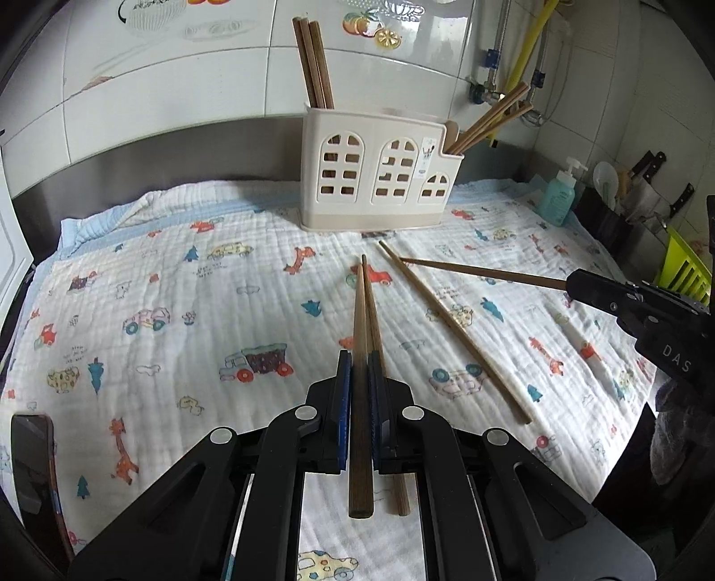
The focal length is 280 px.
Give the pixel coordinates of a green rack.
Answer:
(684, 268)

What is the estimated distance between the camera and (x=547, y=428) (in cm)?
16.8

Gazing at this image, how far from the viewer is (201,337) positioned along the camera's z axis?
0.190 m

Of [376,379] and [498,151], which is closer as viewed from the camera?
[376,379]

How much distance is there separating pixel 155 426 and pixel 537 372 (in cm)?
31.5

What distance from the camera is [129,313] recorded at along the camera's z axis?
0.188m

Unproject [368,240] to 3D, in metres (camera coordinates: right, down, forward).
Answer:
(0.010, -0.057, 0.318)

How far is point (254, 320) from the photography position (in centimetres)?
21.2

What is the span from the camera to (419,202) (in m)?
0.326

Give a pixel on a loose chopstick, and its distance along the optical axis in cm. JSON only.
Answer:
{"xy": [452, 326], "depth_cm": 23.5}

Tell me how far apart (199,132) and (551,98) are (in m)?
0.781

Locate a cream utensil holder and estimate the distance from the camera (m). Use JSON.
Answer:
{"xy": [380, 174], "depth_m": 0.283}

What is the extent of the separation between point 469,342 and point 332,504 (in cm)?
16.7

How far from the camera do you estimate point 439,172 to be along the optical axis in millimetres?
303

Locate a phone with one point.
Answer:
(34, 465)

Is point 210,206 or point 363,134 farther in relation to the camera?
point 210,206

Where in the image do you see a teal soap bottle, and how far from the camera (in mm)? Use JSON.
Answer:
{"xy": [559, 197], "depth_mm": 451}

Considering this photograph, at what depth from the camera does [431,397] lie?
187mm

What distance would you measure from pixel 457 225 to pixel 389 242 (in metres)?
0.132

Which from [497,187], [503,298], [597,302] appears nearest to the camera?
[597,302]

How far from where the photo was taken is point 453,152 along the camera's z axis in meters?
0.290

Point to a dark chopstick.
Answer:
(360, 340)

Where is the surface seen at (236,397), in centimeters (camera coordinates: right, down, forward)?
(-8.5, 7.4, 16.3)
